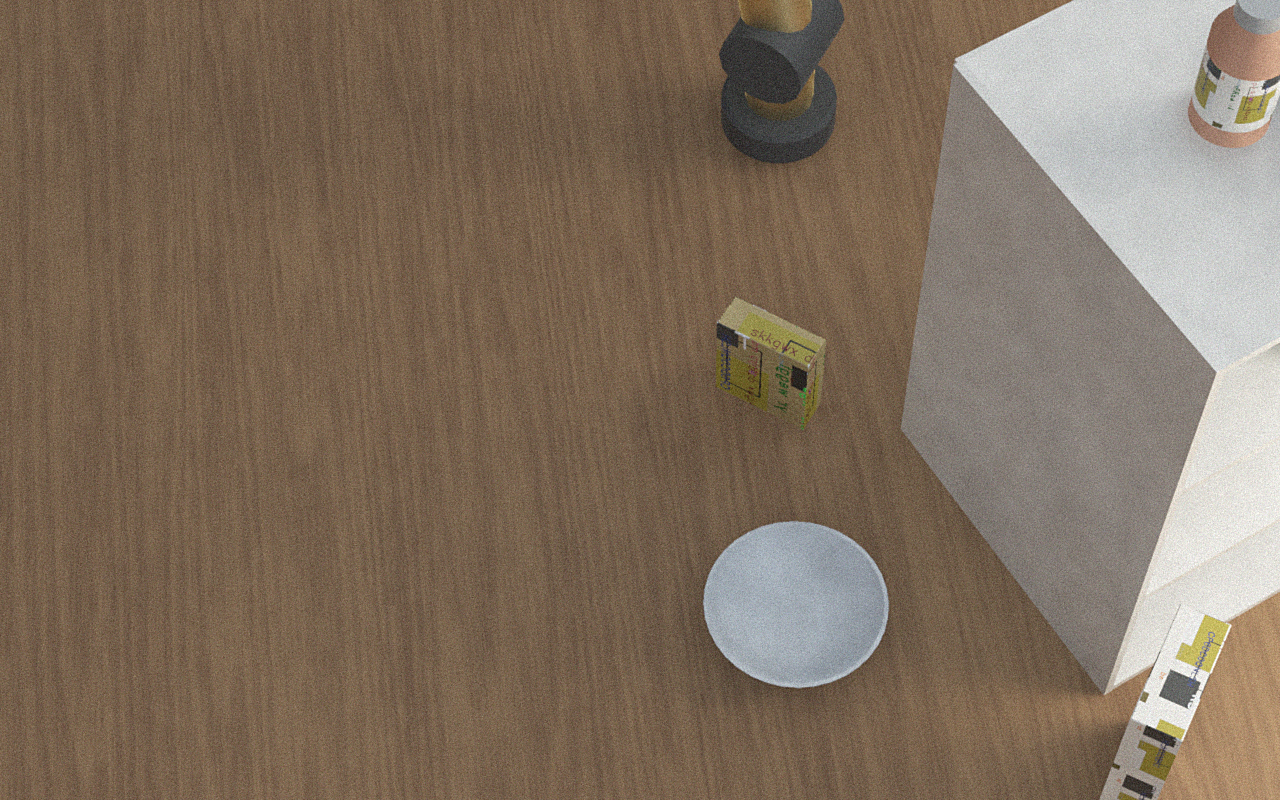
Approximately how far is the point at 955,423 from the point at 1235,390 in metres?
0.271

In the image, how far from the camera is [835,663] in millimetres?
1751

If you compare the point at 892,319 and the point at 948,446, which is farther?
the point at 892,319

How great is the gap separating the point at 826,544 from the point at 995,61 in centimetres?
43.9

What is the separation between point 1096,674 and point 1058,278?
37.2 centimetres

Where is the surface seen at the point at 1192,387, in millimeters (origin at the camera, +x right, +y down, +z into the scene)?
(321, -7, 1406)

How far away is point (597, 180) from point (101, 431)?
449 millimetres

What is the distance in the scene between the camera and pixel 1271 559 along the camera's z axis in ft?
5.883

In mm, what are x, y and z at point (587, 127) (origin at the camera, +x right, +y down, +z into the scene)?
(-44, -227, 2022)

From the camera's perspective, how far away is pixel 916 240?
1.957 m

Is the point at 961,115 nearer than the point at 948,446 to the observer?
Yes

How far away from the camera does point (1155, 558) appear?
1.569 metres

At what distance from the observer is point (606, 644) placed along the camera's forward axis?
1.774 metres

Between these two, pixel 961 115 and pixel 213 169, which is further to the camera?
pixel 213 169

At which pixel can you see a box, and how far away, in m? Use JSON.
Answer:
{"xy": [1166, 706], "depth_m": 1.537}

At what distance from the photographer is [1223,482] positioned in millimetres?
1663

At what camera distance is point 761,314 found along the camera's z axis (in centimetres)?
181.2

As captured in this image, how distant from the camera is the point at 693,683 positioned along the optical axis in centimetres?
175.7
